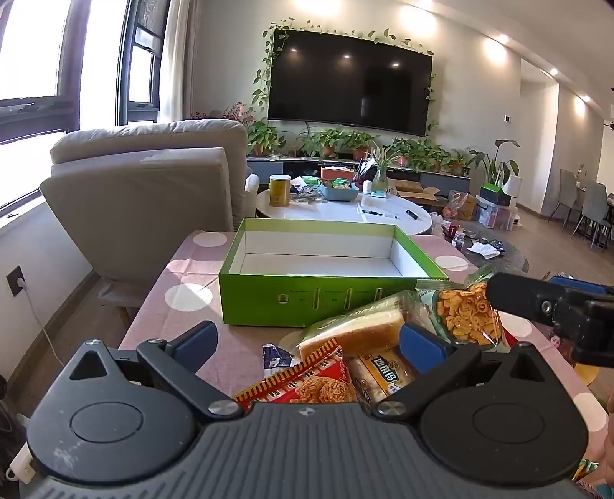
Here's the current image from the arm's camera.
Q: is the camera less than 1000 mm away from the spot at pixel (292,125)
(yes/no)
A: No
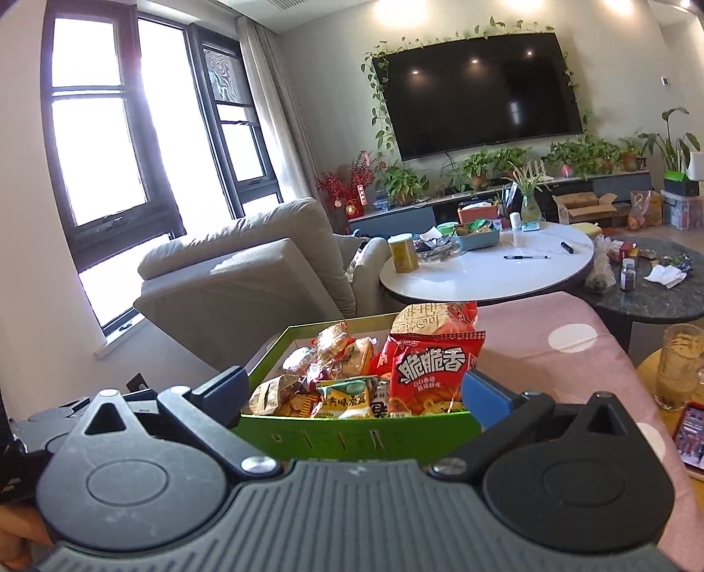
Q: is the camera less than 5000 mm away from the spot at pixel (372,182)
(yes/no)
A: Yes
